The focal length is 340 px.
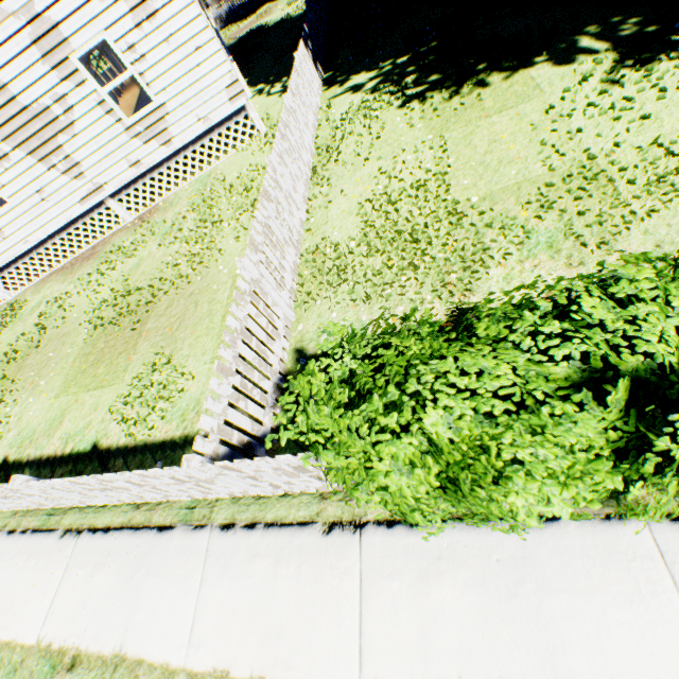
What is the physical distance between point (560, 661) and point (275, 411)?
327 centimetres

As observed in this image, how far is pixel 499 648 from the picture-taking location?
2.43 meters

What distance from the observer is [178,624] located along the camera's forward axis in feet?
11.2

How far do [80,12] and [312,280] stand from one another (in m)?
8.24

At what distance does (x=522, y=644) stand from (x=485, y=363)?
6.95ft

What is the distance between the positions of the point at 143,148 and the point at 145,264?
361cm

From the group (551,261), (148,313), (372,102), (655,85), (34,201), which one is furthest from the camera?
(34,201)

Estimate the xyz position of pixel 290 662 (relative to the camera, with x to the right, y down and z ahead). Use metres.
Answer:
(-0.42, 2.74, 2.88)

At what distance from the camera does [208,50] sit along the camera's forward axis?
8.41 metres

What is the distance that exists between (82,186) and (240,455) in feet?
34.1

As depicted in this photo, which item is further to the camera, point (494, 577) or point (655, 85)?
point (655, 85)

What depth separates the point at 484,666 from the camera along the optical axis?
2.41 m

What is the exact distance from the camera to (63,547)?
4543mm

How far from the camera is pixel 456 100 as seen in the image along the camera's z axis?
22.3 feet

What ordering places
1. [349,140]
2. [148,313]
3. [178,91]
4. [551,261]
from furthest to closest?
[178,91]
[349,140]
[148,313]
[551,261]

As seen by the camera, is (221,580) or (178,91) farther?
(178,91)

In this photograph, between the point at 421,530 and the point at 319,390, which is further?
the point at 421,530

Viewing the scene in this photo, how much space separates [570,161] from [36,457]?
9.83 metres

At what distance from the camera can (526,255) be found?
4207 mm

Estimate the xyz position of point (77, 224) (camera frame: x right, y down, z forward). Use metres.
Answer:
(-8.00, -3.52, 10.39)

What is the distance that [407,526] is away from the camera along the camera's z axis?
306 centimetres

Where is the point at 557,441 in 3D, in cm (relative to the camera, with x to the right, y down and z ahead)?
(99, 47, 155)

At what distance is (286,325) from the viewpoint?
5035 millimetres
